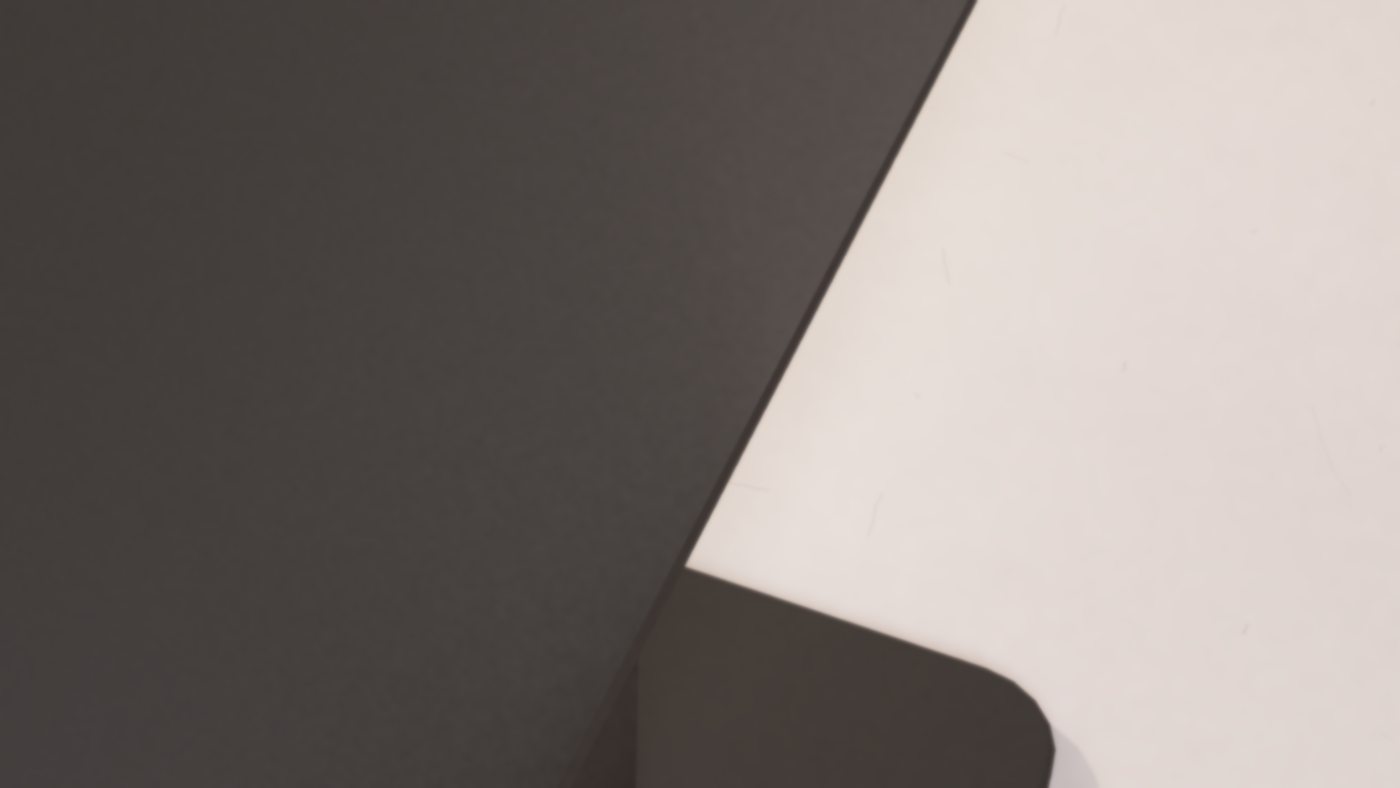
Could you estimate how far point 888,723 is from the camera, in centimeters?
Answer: 66.8
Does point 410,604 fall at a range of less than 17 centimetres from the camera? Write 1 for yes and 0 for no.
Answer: 0
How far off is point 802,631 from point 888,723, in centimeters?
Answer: 3.6
